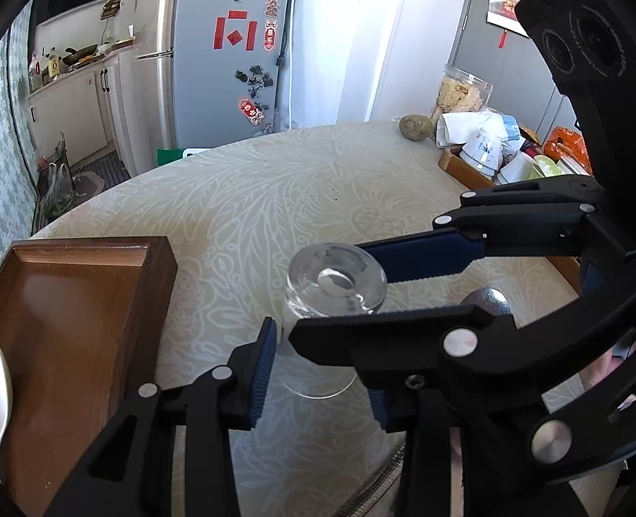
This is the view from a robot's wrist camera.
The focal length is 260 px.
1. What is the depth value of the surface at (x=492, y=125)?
299 millimetres.
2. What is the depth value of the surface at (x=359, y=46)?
557 millimetres.
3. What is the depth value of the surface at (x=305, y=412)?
108 millimetres.
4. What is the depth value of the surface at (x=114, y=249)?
122 millimetres.
